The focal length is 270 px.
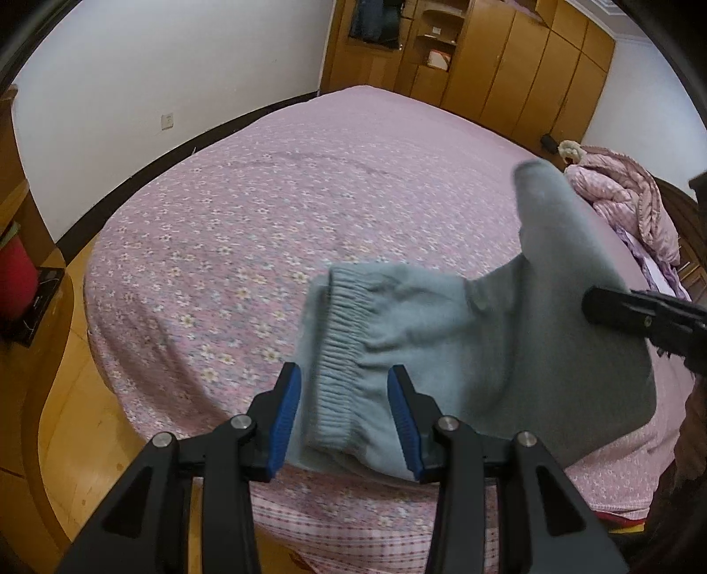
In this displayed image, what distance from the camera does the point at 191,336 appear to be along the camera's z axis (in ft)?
0.527

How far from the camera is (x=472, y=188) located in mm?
393

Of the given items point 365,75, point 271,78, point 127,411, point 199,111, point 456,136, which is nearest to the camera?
point 127,411

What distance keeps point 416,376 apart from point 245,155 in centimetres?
34.2

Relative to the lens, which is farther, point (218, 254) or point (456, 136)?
point (456, 136)

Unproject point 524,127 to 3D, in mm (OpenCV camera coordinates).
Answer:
(1673, -1593, 1735)

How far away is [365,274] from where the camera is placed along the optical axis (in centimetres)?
18.6

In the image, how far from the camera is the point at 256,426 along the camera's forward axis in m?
0.074

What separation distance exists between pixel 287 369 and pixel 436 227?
24.2 cm

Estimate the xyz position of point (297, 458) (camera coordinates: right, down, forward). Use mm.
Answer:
(-27, 91, 135)

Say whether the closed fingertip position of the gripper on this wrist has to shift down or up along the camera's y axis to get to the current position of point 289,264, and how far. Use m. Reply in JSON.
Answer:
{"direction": "up", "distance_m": 0.061}

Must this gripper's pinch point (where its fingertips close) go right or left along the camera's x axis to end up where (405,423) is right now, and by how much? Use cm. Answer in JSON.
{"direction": "right", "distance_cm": 2.1}

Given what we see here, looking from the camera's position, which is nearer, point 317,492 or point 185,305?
point 317,492

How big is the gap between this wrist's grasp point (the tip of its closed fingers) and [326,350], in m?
0.033

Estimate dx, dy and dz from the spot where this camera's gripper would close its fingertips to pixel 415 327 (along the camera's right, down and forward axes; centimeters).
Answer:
(4.8, -1.5, 4.8)

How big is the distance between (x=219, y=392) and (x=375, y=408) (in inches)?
3.73

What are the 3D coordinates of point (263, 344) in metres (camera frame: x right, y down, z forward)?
(-0.053, 0.030, 0.171)

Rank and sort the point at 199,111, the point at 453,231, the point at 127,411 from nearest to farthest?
1. the point at 127,411
2. the point at 453,231
3. the point at 199,111

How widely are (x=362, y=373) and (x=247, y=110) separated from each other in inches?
74.28

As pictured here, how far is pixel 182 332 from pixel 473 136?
0.980m

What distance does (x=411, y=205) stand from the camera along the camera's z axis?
0.303 metres

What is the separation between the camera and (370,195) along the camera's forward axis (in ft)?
0.973

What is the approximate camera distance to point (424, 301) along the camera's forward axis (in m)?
0.190

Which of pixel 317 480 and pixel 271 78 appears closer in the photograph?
pixel 317 480

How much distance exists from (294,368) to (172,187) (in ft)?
0.908

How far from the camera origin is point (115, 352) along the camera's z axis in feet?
0.564

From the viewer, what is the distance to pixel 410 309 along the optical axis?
0.608ft
